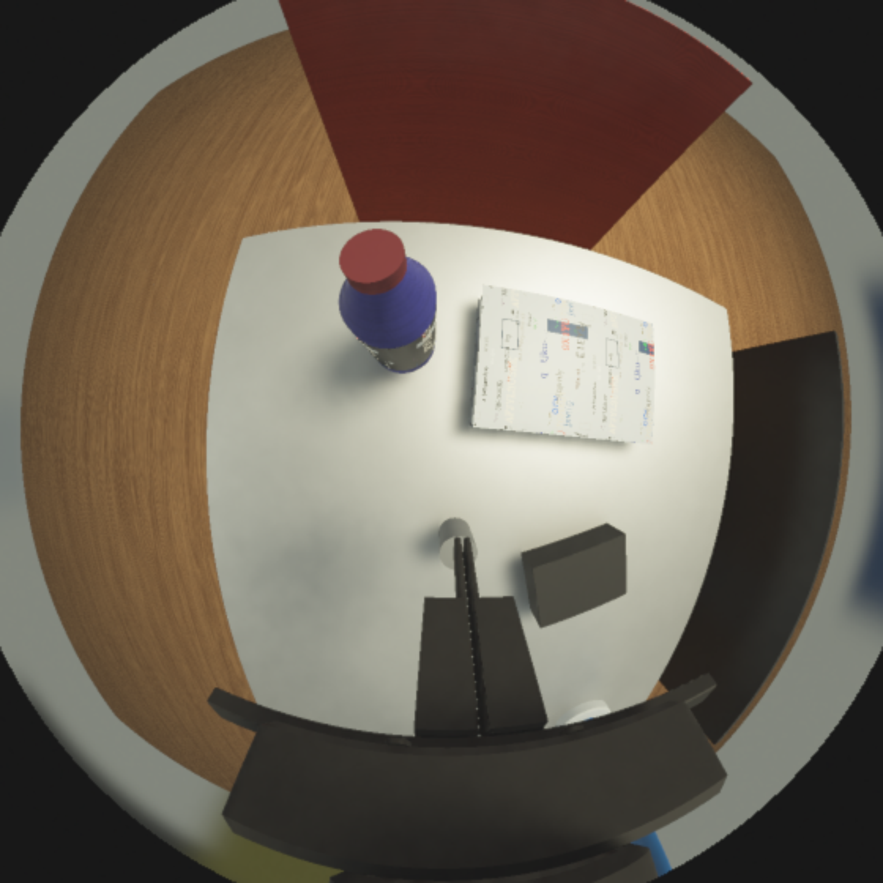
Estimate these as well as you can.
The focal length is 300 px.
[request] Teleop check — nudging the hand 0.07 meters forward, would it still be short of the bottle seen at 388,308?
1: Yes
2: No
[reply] 2
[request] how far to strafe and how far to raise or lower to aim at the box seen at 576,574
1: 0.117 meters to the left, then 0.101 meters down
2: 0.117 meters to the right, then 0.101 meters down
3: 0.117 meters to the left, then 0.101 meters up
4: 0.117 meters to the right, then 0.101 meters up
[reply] 2
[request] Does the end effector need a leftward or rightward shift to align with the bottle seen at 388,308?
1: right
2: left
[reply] 2
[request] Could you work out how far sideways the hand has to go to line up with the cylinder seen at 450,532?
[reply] 0.003 meters to the left
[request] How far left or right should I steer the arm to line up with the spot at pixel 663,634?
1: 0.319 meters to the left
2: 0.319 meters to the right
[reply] 2
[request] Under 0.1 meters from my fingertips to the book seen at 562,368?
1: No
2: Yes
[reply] 1
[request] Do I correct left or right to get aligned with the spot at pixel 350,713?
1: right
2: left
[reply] 2
